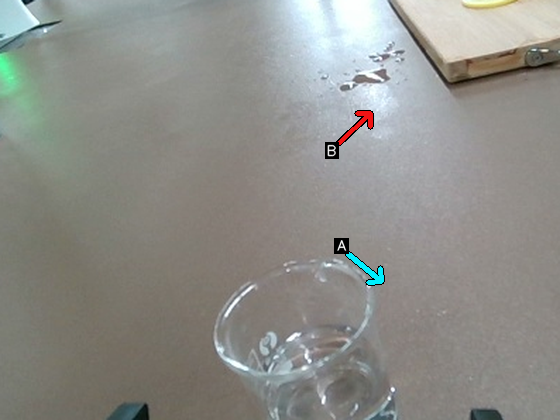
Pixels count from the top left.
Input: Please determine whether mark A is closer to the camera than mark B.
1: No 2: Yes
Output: 2
